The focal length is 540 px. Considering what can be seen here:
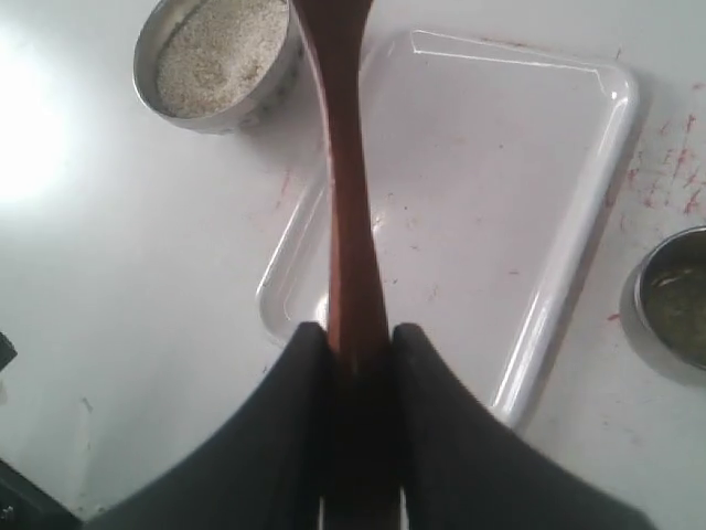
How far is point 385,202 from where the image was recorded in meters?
0.405

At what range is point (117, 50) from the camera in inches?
22.98

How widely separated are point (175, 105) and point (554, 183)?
12.04 inches

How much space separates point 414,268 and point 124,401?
0.821 ft

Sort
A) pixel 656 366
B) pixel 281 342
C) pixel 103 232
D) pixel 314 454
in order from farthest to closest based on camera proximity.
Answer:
pixel 103 232 → pixel 281 342 → pixel 656 366 → pixel 314 454

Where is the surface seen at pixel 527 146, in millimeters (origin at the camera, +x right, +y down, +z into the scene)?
(123, -65, 382)

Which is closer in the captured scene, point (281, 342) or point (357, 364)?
point (357, 364)

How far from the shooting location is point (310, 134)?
0.452 meters

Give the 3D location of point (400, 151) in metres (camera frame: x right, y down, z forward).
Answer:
(0.038, -0.067, 0.416)

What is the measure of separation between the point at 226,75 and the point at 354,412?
404 millimetres

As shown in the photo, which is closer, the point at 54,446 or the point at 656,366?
the point at 656,366

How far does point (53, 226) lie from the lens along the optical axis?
1.724ft

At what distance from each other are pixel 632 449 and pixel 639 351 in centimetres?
5.4

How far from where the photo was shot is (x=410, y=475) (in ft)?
0.244

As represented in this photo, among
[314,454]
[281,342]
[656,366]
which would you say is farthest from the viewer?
[281,342]

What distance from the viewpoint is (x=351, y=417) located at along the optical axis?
0.098m

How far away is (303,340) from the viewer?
10.6 centimetres

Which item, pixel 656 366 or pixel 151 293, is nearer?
pixel 656 366

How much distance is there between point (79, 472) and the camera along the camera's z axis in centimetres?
42.1

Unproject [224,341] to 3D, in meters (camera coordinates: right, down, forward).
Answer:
(-0.096, 0.078, 0.413)

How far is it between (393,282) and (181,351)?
6.95 inches

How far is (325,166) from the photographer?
0.435 metres

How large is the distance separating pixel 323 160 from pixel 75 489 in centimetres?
31.6
